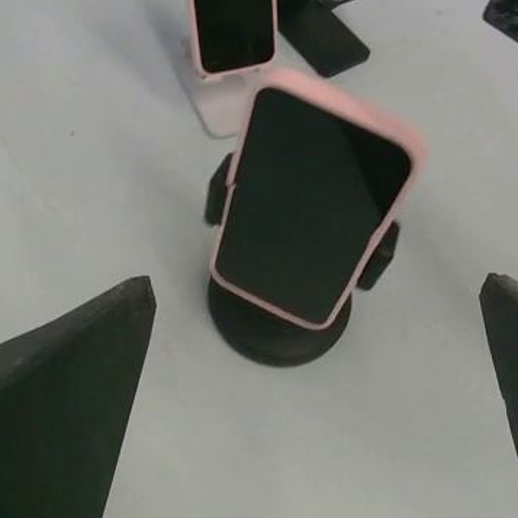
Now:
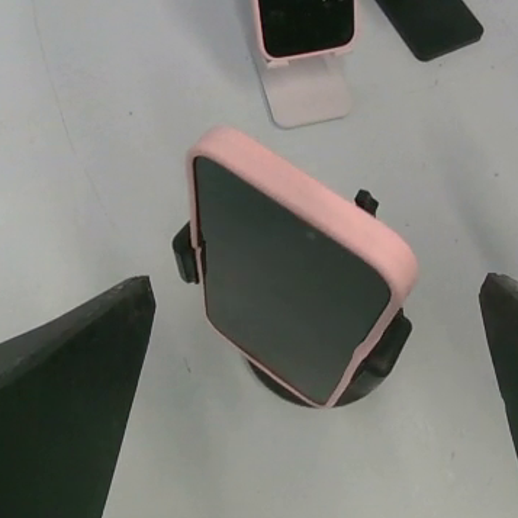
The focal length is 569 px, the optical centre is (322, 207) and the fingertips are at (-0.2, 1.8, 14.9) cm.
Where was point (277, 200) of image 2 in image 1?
[331, 110]
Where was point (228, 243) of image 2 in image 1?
[259, 174]
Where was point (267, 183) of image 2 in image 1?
[319, 99]
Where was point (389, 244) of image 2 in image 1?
[410, 130]
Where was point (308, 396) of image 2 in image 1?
[305, 318]
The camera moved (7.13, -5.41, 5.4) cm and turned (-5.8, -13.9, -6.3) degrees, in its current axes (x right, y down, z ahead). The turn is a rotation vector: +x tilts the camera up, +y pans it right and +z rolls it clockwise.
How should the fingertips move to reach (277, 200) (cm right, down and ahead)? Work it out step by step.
In image 1: (331, 110)
Lens distortion: small
Corrected for the turn = (331, 110) rotated by (5.8, 13.9, 6.3) degrees = (489, 54)
Disparity in x = 489 - 277 = 212 px
Pixels from centre = 489 - 322 = 167 px
Depth = (focal length · move right - pixels from centre · move ahead) / disparity = (569 · 7.13 - 167 · 5.4) / 212 = (4056.97 - 901.8) / 212 = 3155.17 / 212 = 14.9 cm
Right of the camera = (x - centre x) · depth / focal length = (277 - 322) · 14.9 / 569 = -1.2 cm
Down from the camera = (y - centre y) · depth / focal length = (200 - 207) · 14.9 / 569 = -0.2 cm
From the fingertips = (right, down, depth) - fingertips = (-1.2, -0.2, 14.9) - (-0.2, 1.8, 14.9) = (-1.0, -2.0, 0.0) cm
Would the fingertips close on that exact spot? maybe
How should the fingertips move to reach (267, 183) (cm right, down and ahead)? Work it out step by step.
In image 1: (319, 99)
Lens distortion: small
Corrected for the turn = (319, 99) rotated by (5.8, 13.9, 6.3) degrees = (477, 42)
Disparity in x = 477 - 267 = 210 px
Pixels from centre = 477 - 322 = 155 px
Depth = (focal length · move right - pixels from centre · move ahead) / disparity = (569 · 7.13 - 155 · 5.4) / 210 = (4056.97 - 837) / 210 = 3219.97 / 210 = 15.3 cm
Right of the camera = (x - centre x) · depth / focal length = (267 - 322) · 15.3 / 569 = -1.5 cm
Down from the camera = (y - centre y) · depth / focal length = (183 - 207) · 15.3 / 569 = -0.6 cm
From the fingertips = (right, down, depth) - fingertips = (-1.5, -0.6, 15.3) - (-0.2, 1.8, 14.9) = (-1.3, -2.4, 0.4) cm
Would the fingertips close on that exact spot? no
